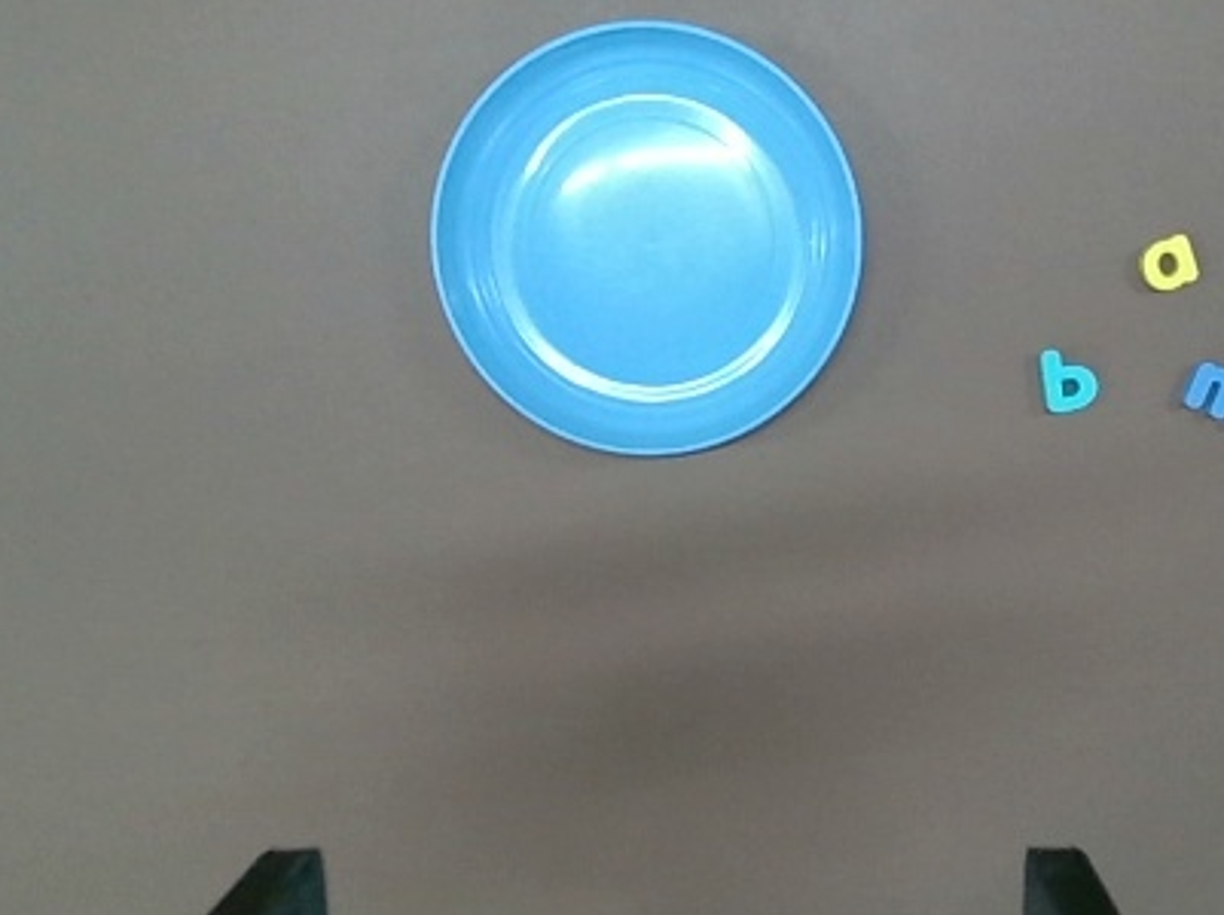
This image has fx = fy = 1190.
Does the width of the blue plate at column 645, row 202 exceed 10 in?
Nope
Compute the depth of the blue plate at column 645, row 202 in camera coordinates. Round it.
Approx. 22 in
